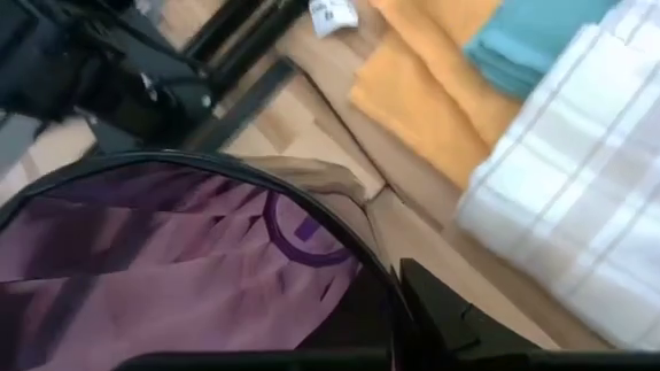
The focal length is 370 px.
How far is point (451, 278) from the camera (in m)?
0.223
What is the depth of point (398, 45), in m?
0.322
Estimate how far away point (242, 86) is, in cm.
37.6
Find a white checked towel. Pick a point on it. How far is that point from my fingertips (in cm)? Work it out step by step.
Where the fingertips would meet: at (399, 272), depth ≈ 10.9 cm
White checked towel: at (620, 195), depth ≈ 21.0 cm
Ahead = object depth − fingertip depth = 21.0 − 10.9 = 10.1 cm
Right of the fingertips ≈ 13.7 cm
Down from the fingertips ≈ -2.6 cm
Distance = √(ahead² + right² + down²) = √(10.1² + 13.7² + (-2.6)²) = 17.2 cm
